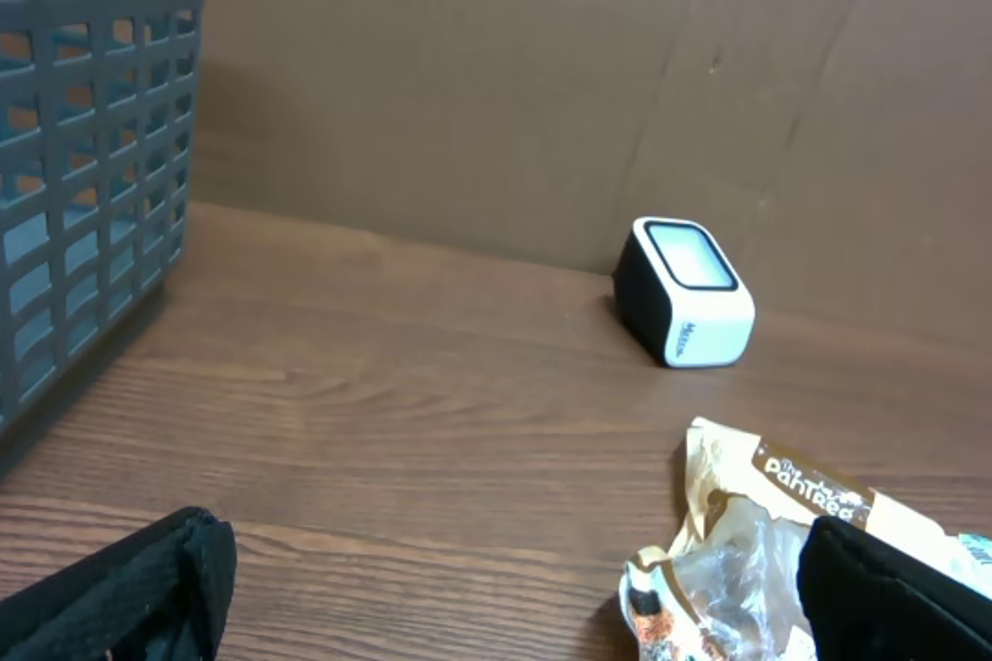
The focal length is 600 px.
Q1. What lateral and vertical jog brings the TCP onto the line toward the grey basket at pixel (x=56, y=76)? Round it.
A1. Left: 17 cm, then up: 6 cm

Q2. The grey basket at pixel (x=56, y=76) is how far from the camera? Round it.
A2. Around 22 cm

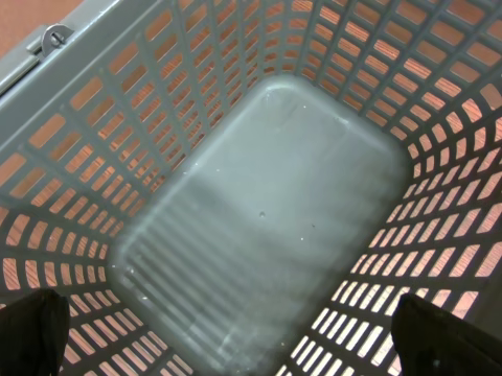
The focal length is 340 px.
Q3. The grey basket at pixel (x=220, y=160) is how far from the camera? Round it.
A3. Around 39 cm

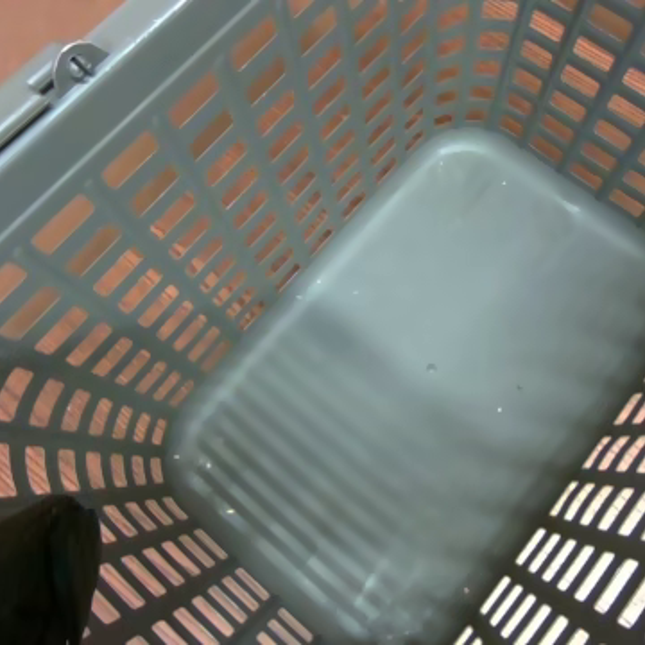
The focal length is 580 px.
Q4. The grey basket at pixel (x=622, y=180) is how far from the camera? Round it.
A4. Around 37 cm

